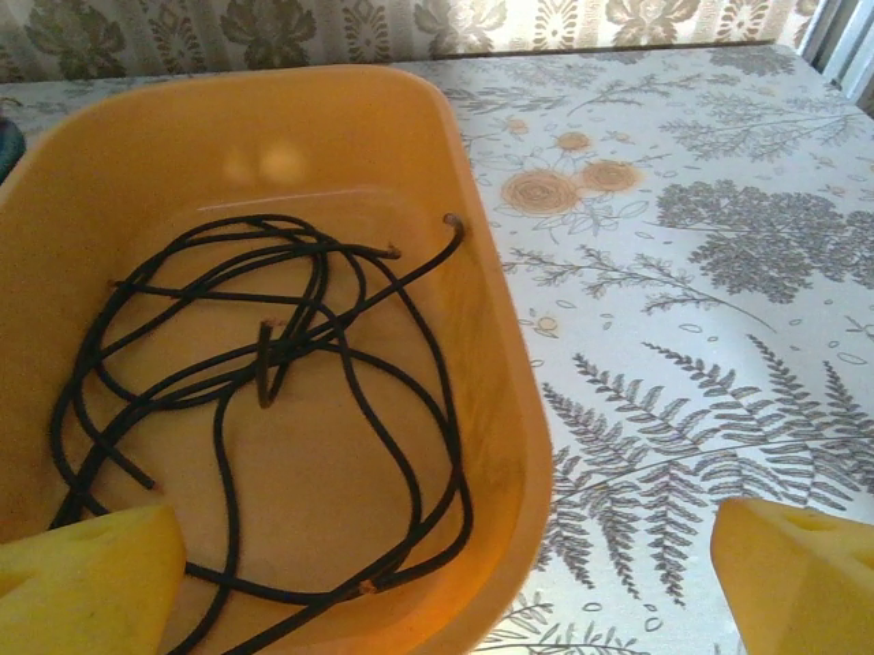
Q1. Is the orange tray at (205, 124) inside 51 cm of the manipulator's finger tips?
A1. Yes.

